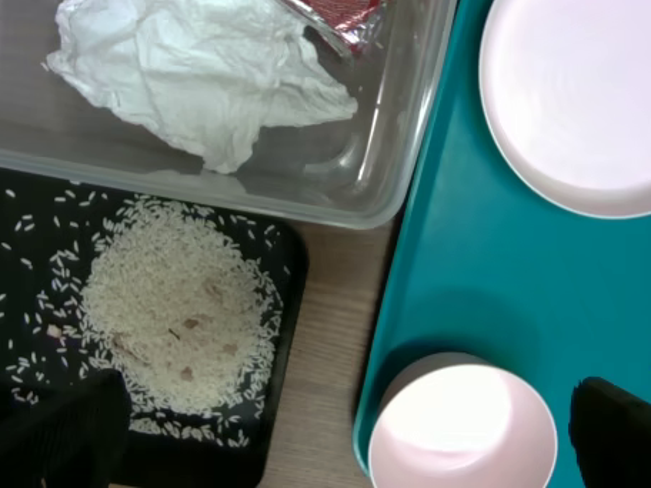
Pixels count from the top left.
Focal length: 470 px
left or right from the gripper to the teal tray seen at 530,286 = right
the teal tray seen at 530,286 ahead of fingertips along the tool axis (m) = 0.204
